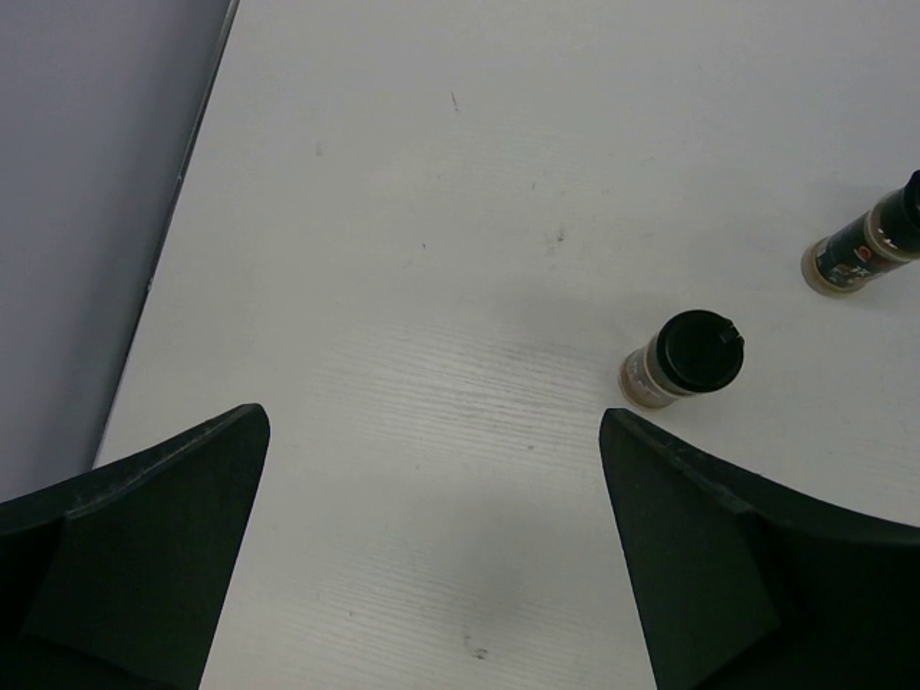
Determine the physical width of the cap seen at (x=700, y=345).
Approx. 0.040 m
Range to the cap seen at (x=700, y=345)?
Approx. 0.265 m
